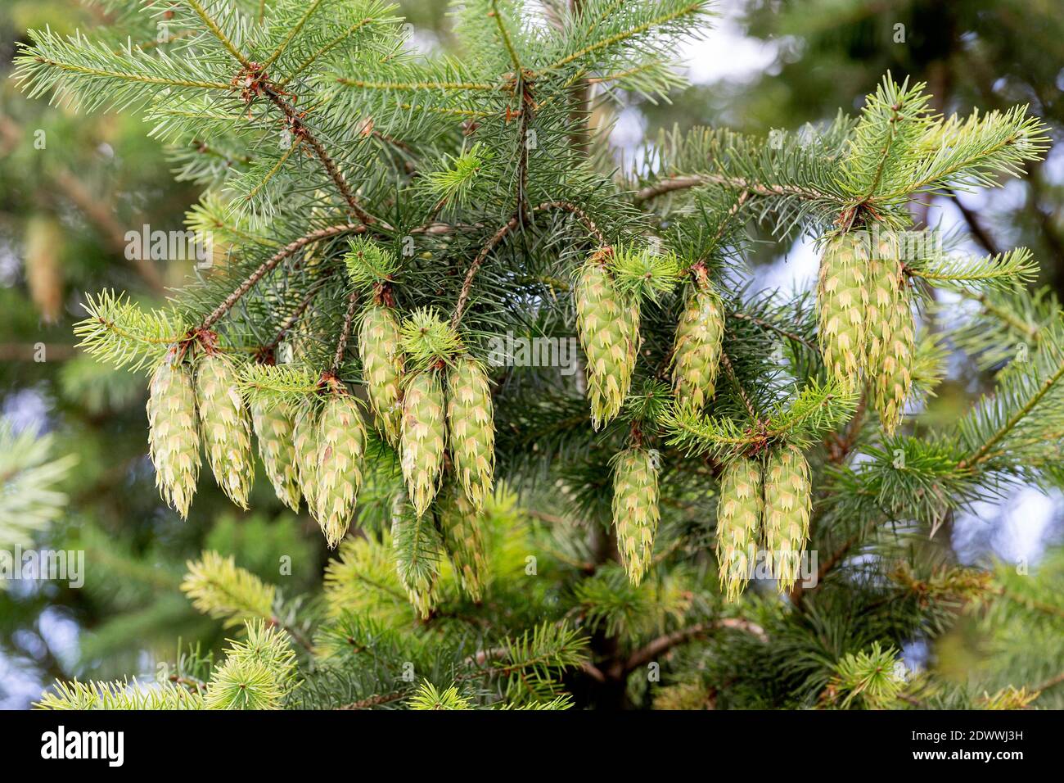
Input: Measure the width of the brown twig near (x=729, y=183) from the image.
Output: 0.4 cm
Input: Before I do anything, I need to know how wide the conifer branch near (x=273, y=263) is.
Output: 0.4 cm
